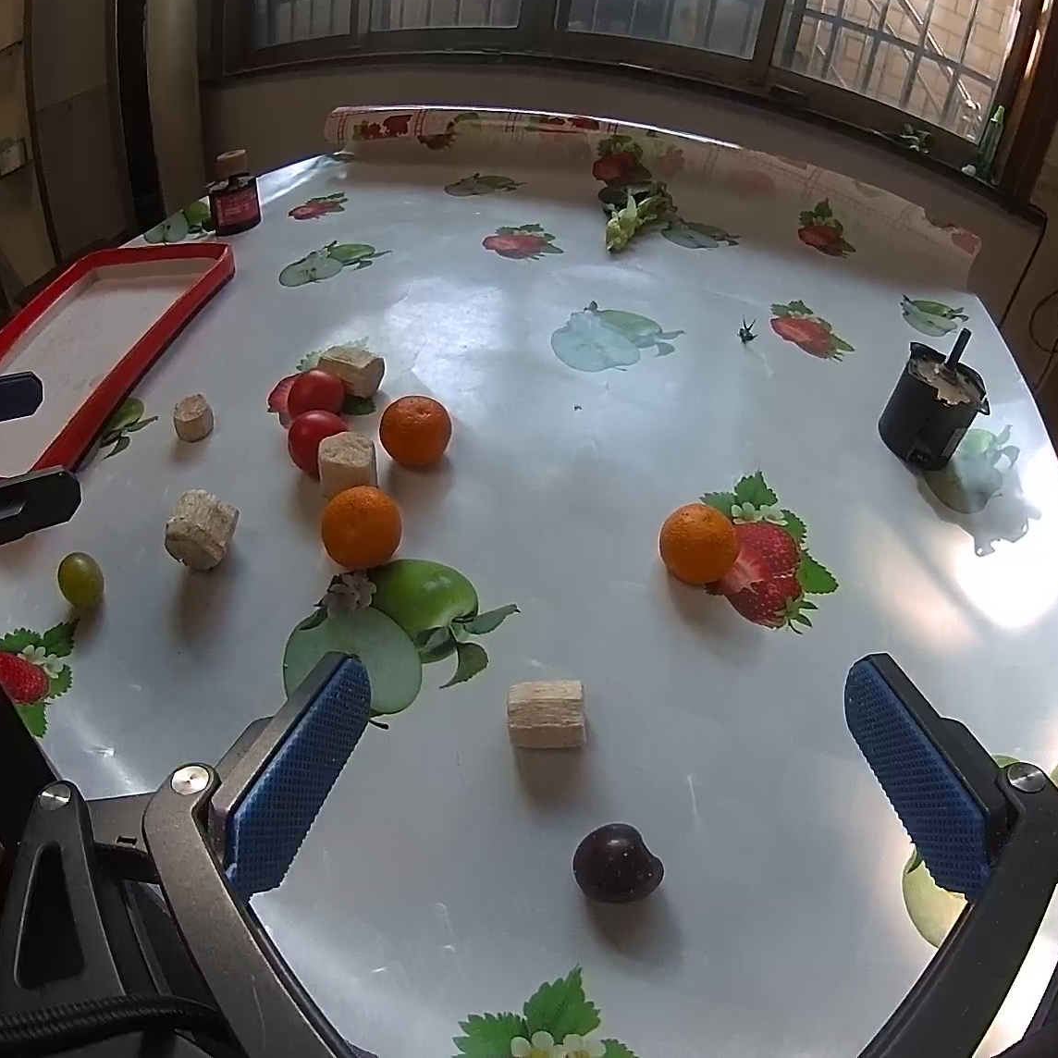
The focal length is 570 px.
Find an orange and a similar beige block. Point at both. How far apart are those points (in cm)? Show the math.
Orange: pixel (695, 542), depth ≈ 24.0 cm
Similar beige block: pixel (547, 713), depth ≈ 18.1 cm
Offset in the image plane ≈ 7.9 cm
Depth offset = 24.0 - 18.1 = 5.9 cm
Total distance = √(offset in the image plane² + depth offset²) = √(7.9² + 5.9²) = 9.9 cm
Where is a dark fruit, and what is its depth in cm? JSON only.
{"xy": [614, 864], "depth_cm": 14.6}
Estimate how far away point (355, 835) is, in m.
0.157
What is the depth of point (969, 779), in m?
0.063
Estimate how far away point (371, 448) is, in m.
0.248
